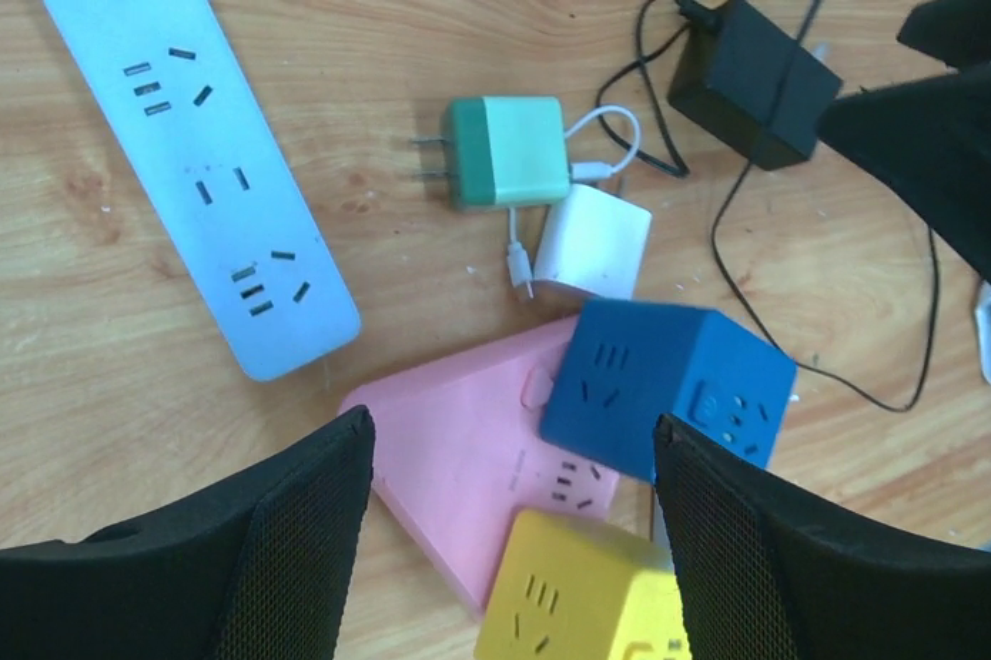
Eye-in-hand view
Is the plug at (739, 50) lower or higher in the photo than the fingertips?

In the photo, the plug at (739, 50) appears higher than the fingertips.

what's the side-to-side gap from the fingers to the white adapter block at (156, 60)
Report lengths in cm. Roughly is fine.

That's 11cm left.

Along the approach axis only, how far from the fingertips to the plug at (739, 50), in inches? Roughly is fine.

Around 8in forward.

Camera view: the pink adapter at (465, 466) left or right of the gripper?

Looks like left.

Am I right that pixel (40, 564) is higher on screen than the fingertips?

No.

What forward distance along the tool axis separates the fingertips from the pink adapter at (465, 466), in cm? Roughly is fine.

Roughly 3cm ahead of the tips.

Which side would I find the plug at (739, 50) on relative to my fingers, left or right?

Right, that's it.

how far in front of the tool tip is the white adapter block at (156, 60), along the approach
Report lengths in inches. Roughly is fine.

Approx. 4in.

